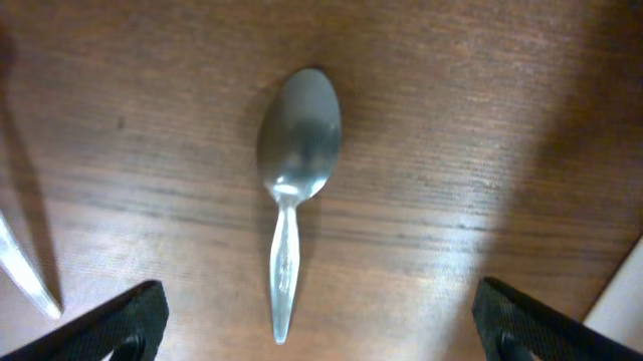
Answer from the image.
Input: Which of the utensil located at x=16, y=265 or the spoon located at x=299, y=133 would a wiper moving downward from the image's top border reach sooner?
Output: The spoon.
Input: Answer true or false: in the wrist camera view, the gripper is to the right of the utensil located at x=16, y=265.
Output: True.
Input: If your gaze crosses the photo side to side and lands on the spoon located at x=299, y=133 later than the utensil located at x=16, y=265, which edge is it heading toward, left or right?
Output: Right.
